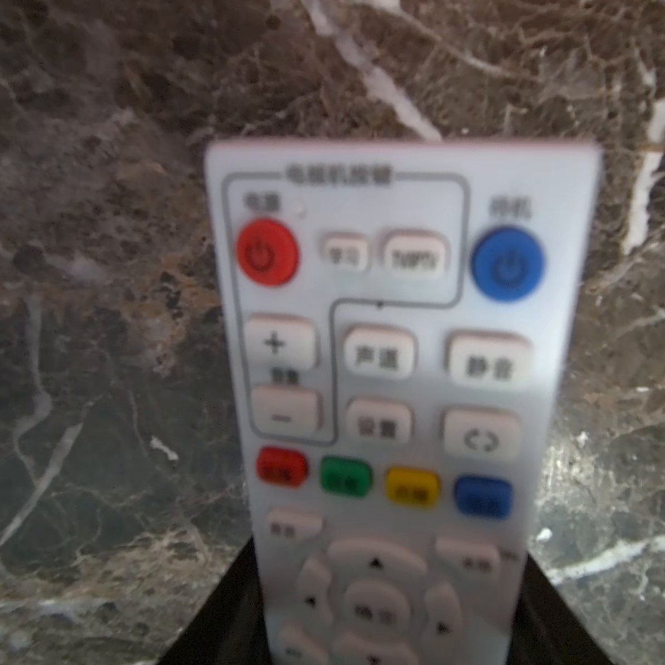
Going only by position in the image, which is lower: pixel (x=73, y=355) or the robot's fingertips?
the robot's fingertips
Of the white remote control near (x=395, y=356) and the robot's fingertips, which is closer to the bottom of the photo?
the robot's fingertips
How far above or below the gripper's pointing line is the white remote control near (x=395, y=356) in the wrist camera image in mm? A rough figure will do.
61 up
